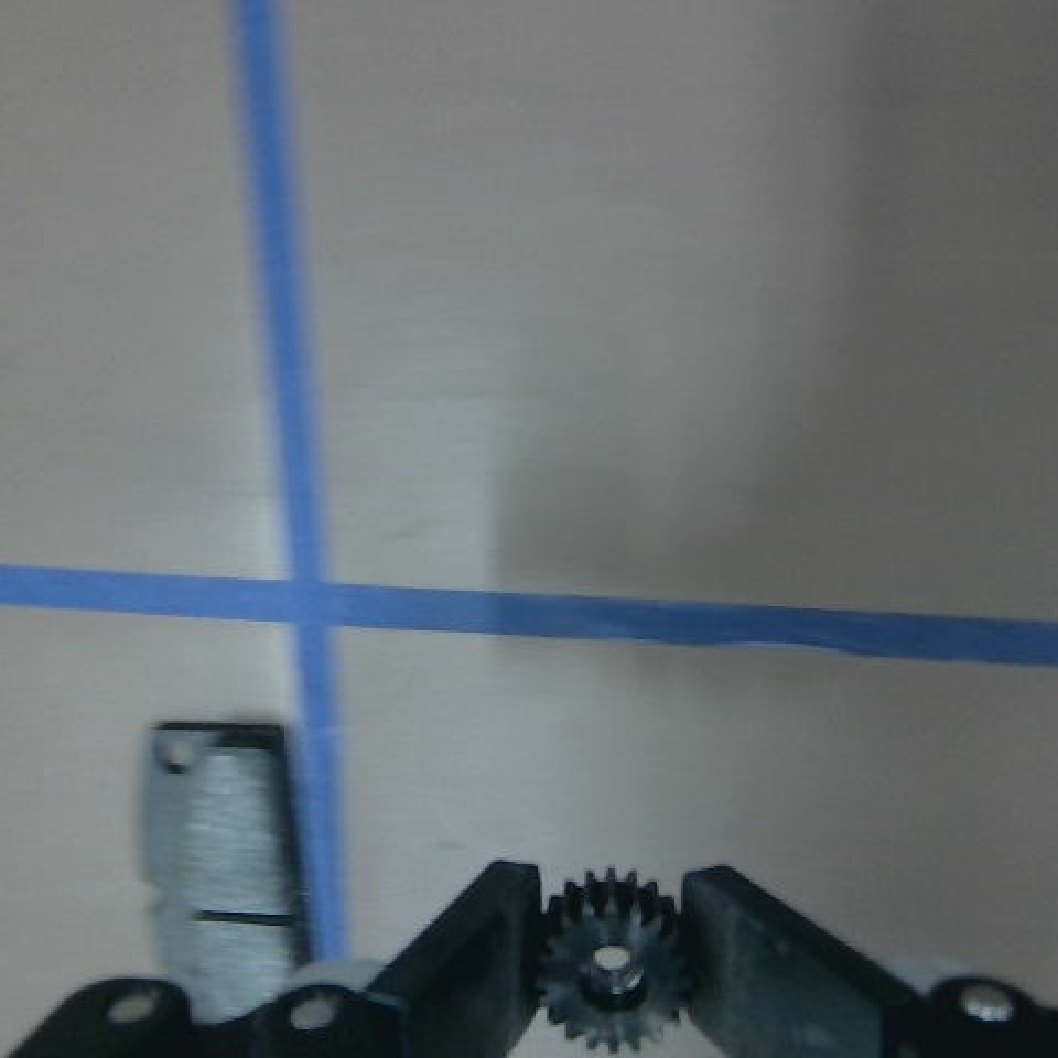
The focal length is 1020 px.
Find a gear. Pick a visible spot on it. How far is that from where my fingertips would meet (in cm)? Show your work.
Where the fingertips would meet: at (605, 899), depth ≈ 16.0 cm
Gear: at (611, 964), depth ≈ 14.2 cm
Forward = object depth - fingertip depth = 14.2 - 16.0 = -1.8 cm
Right of the fingertips ≈ -0.1 cm
Down from the fingertips ≈ 0.3 cm
Straight-line distance = sqrt(forward^2 + right^2 + down^2) = sqrt((-1.8)^2 + (-0.1)^2 + 0.3^2) = 1.8 cm
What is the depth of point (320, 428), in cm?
22.6
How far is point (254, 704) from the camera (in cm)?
24.2
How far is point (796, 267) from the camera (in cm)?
20.7
